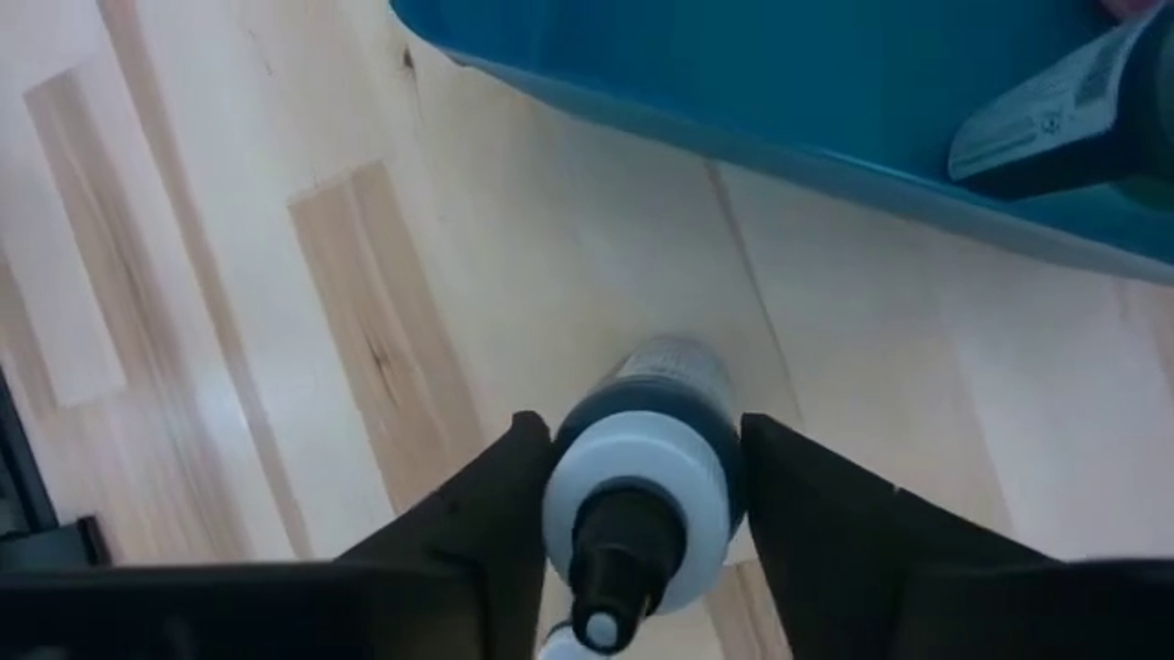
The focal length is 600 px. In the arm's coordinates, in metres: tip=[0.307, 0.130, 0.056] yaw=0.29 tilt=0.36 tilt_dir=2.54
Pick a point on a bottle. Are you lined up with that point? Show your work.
Bottle: pixel (642, 501)
Spot straight below the gripper: (646, 435)
Gap right in the image ≈ 0.004 m
Gap up in the image ≈ -0.002 m
Image right, in the arm's axes = (cos(yaw), sin(yaw)) = (cos(0.29), sin(0.29)) = (0.958, 0.286)
Image up, in the arm's axes = (-sin(yaw), cos(yaw)) = (-0.286, 0.958)
Move = gap right × image right + gap up × image up = 0.004 × (0.958, 0.286) + (-0.002) × (-0.286, 0.958) = (0.004, -0.001) m
New position = tip + move = (0.307, 0.130) + (0.004, -0.001) = (0.311, 0.129) m
Distance to move = √(0.004² + (-0.001)²) = 0.004 m
Lined up (within 0.02 m)? 0.004 < 0.02, so yes
